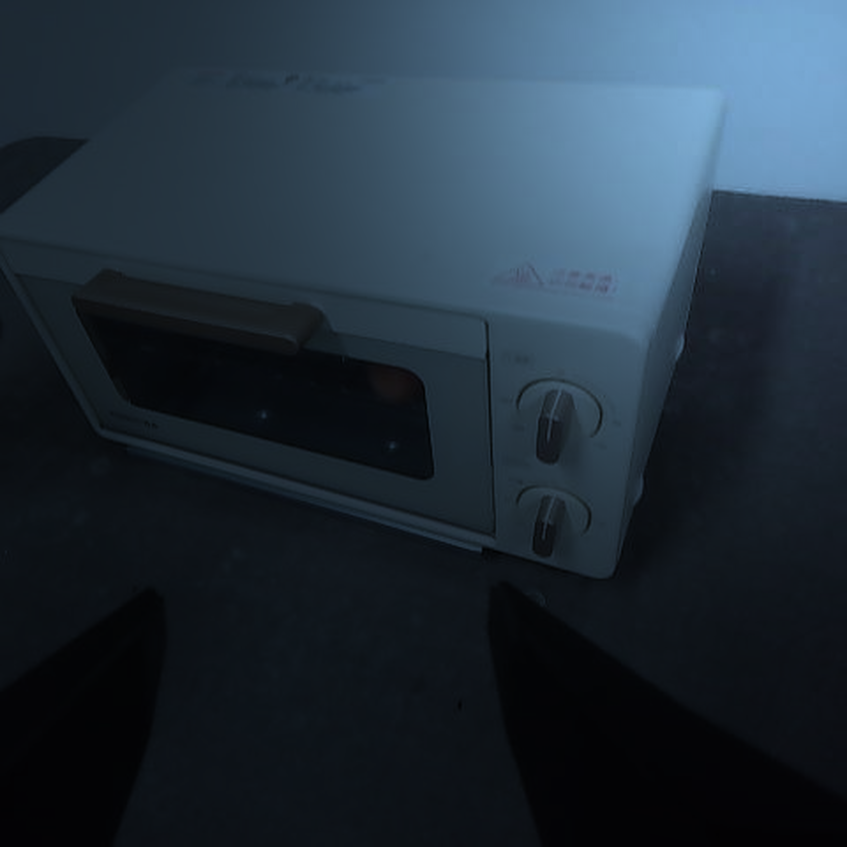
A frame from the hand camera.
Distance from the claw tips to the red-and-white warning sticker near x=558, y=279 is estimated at 25.0cm.
